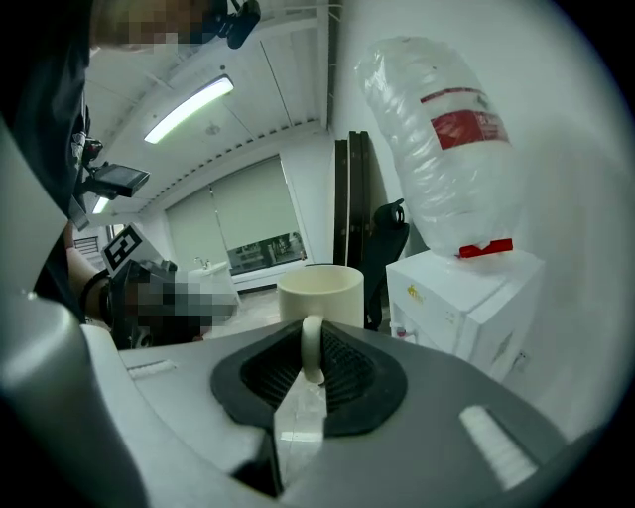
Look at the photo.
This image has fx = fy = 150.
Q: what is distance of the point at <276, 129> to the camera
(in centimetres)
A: 219.4
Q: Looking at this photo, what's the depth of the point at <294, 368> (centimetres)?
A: 9.2
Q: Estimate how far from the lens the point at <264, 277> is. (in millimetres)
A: 2868
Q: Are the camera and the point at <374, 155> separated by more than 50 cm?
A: Yes.
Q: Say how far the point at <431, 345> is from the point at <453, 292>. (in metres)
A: 0.135
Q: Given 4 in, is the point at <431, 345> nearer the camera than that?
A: No.
